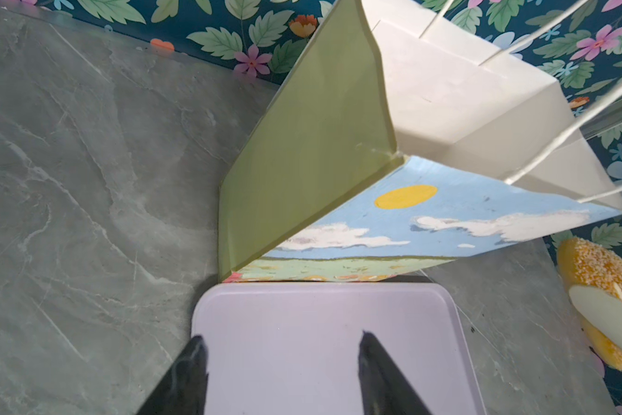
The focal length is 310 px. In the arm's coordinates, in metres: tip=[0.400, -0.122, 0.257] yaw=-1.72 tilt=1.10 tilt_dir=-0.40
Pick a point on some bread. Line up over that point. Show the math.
Bread: pixel (589, 266)
Spot straight below the gripper: (159, 380)
Gap right in the picture ≈ 0.338 m
Gap up in the picture ≈ 0.080 m
Picture right, in the arm's axes = (cos(yaw), sin(yaw)) = (cos(-1.72), sin(-1.72)) = (-0.149, -0.989)
Picture up, in the arm's axes = (-sin(yaw), cos(yaw)) = (0.989, -0.149)
Move = gap right * picture right + gap up * picture up = 0.338 * (-0.149, -0.989) + 0.080 * (0.989, -0.149) = (0.029, -0.346) m
New position = tip + move = (0.400, -0.122) + (0.029, -0.346) = (0.429, -0.468) m
Length of the move = sqrt(0.029^2 + (-0.346)^2) = 0.347 m
Lined up before moving (within 0.02 m)? 0.347 >= 0.02, so no
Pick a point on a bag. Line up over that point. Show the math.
Bag: pixel (429, 121)
Spot straight below the gripper: (159, 380)
Gap right in the picture ≈ 0.175 m
Gap up in the picture ≈ 0.190 m
Picture right, in the arm's axes = (cos(yaw), sin(yaw)) = (cos(-1.72), sin(-1.72)) = (-0.149, -0.989)
Picture up, in the arm's axes = (-sin(yaw), cos(yaw)) = (0.989, -0.149)
Move = gap right * picture right + gap up * picture up = 0.175 * (-0.149, -0.989) + 0.190 * (0.989, -0.149) = (0.162, -0.201) m
New position = tip + move = (0.400, -0.122) + (0.162, -0.201) = (0.562, -0.323) m
Length of the move = sqrt(0.162^2 + (-0.201)^2) = 0.258 m
Lined up before moving (within 0.02 m)? 0.258 >= 0.02, so no
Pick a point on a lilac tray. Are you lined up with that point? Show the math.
Lilac tray: pixel (280, 332)
Spot straight below the gripper: (159, 380)
Gap right in the picture ≈ 0.115 m
Gap up in the picture ≈ 0.042 m
Picture right, in the arm's axes = (cos(yaw), sin(yaw)) = (cos(-1.72), sin(-1.72)) = (-0.149, -0.989)
Picture up, in the arm's axes = (-sin(yaw), cos(yaw)) = (0.989, -0.149)
Move = gap right * picture right + gap up * picture up = 0.115 * (-0.149, -0.989) + 0.042 * (0.989, -0.149) = (0.024, -0.120) m
New position = tip + move = (0.400, -0.122) + (0.024, -0.120) = (0.424, -0.242) m
Length of the move = sqrt(0.024^2 + (-0.120)^2) = 0.122 m
Lined up (within 0.02 m)? 0.122 >= 0.02, so no
